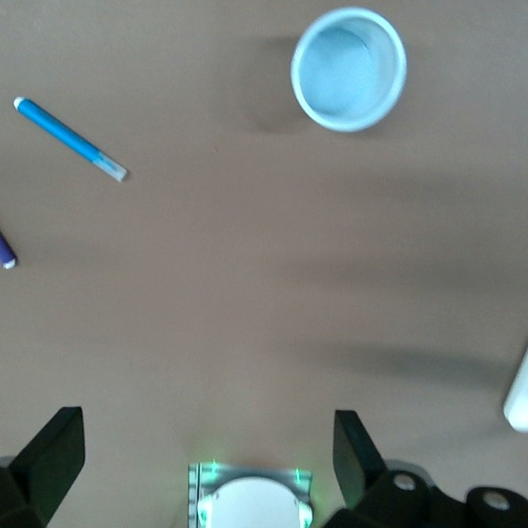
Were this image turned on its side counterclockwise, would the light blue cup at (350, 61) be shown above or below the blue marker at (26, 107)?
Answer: above
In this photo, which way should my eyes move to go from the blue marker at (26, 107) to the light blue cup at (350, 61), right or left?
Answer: right
